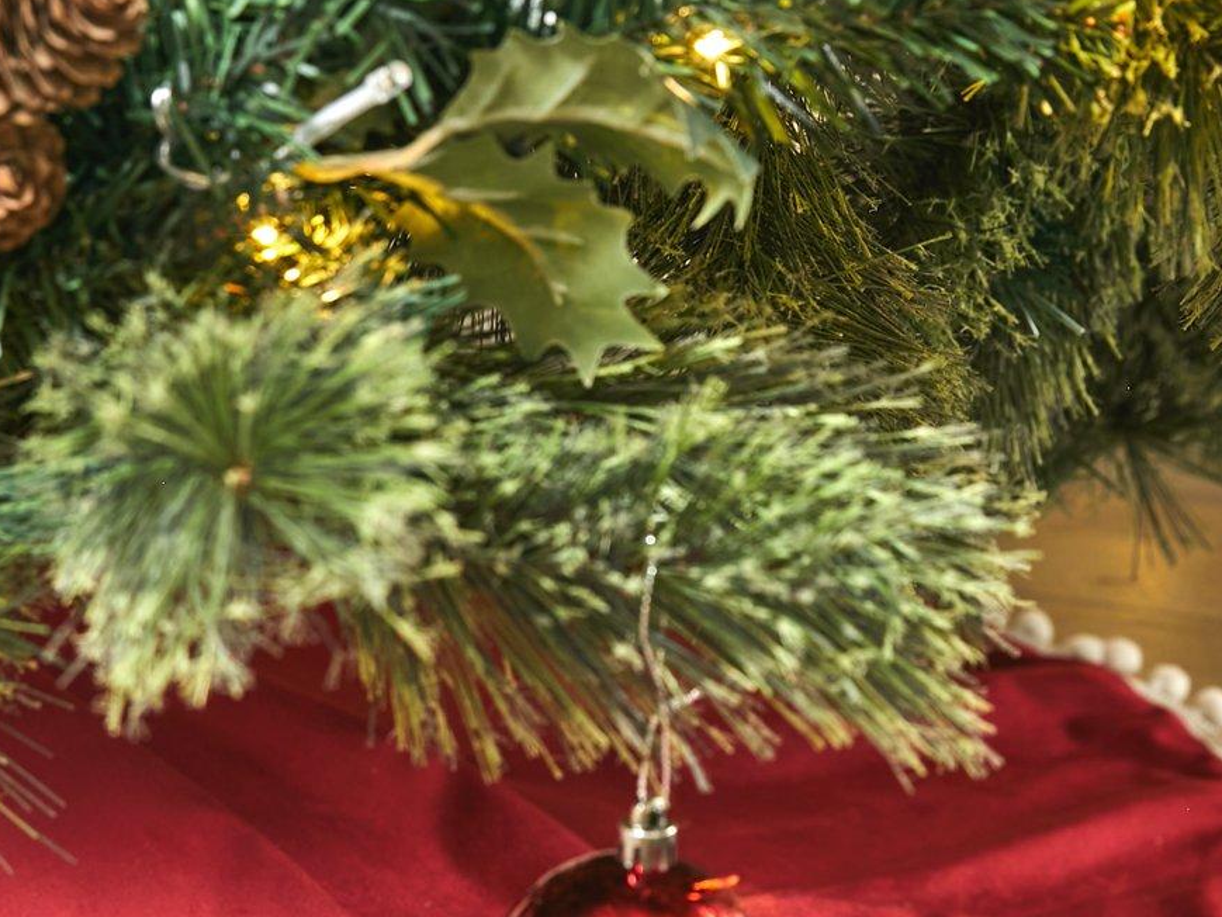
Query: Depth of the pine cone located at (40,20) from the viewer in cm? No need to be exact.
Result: 87
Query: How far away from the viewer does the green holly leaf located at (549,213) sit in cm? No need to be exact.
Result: 93
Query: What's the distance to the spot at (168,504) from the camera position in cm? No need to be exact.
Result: 84
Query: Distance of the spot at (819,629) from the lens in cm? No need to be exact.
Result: 91
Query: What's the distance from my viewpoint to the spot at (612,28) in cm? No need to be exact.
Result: 93
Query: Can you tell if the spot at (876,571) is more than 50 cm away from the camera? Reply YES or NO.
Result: YES
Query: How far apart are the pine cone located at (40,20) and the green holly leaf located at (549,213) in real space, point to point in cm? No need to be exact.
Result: 12
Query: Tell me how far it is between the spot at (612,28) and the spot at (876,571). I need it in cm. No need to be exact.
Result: 14
